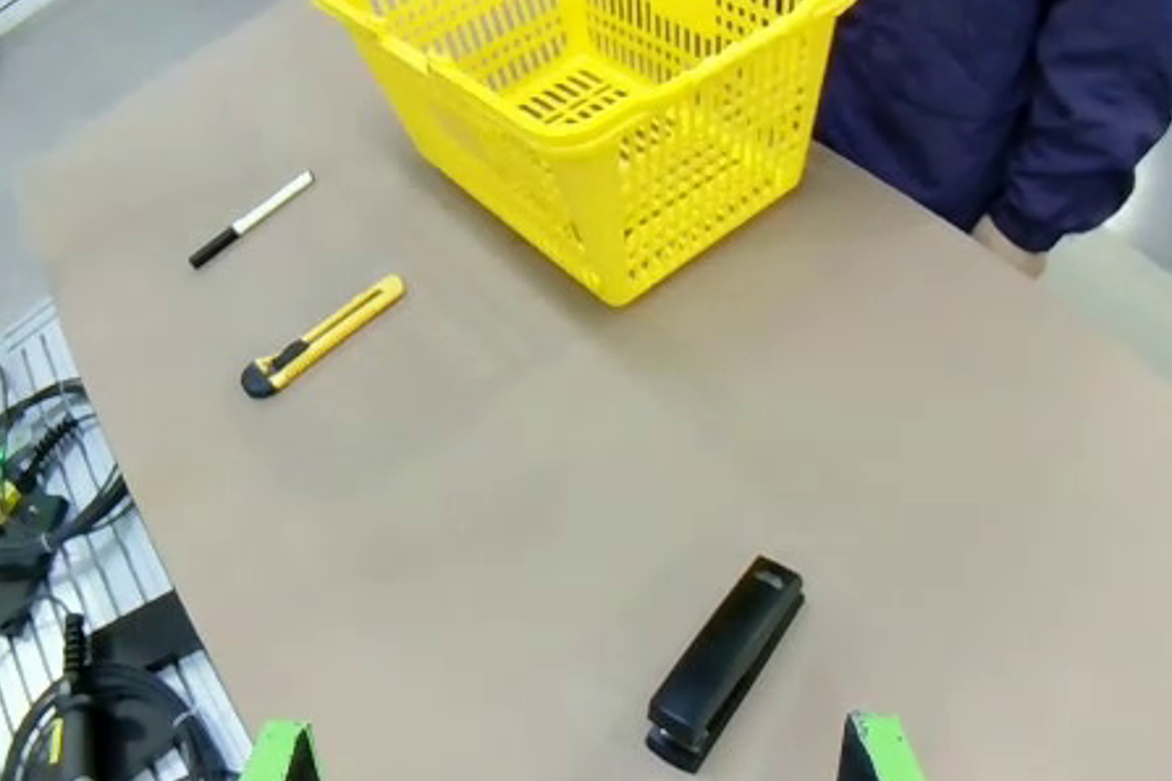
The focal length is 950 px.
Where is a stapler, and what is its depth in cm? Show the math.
Pixel: (727, 664)
Edge pixels: (661, 755), (781, 567)
Span in pixels = √((781 − 661)² + (755 − 567)²) = 223 px
Real span ≈ 11.8 cm
Depth = focal length × real span / span in pixels = 950 × 11.8 / 223 = 50.3 cm
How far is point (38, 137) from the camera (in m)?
2.811
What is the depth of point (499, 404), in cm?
64.0
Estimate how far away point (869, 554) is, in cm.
53.1
